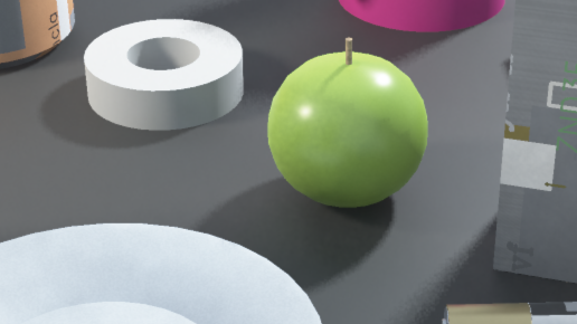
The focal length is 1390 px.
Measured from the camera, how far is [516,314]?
0.461 m

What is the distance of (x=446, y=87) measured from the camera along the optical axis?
62.6 cm

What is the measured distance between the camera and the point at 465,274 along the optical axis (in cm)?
50.4

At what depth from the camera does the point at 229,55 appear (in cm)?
61.3

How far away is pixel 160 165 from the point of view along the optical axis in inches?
22.49

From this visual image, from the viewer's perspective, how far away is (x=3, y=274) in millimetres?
488
